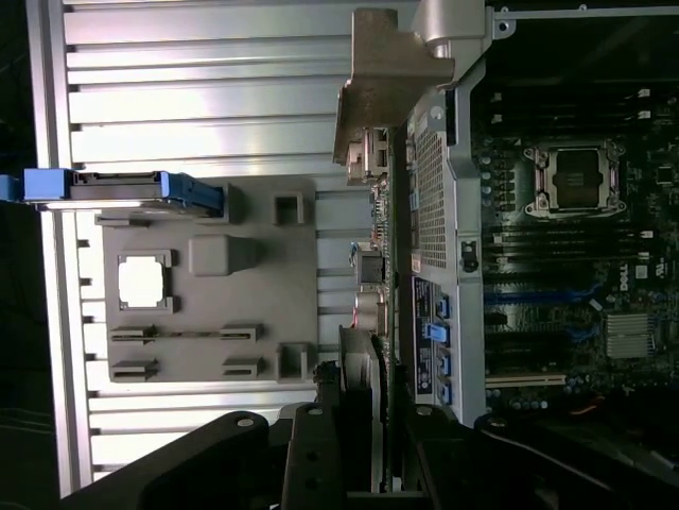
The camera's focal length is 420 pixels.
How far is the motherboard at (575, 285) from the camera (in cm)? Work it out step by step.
Physical span ≈ 30.7 cm
Endpoints: (575, 87), (575, 396)
Span in the image = 396 − 87 = 309 px
Depth = focal length × physical span / span in the image = 420 × 30.7 / 309 = 41.7 cm
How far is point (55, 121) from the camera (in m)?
0.427
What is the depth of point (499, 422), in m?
0.103
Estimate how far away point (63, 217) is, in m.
0.430
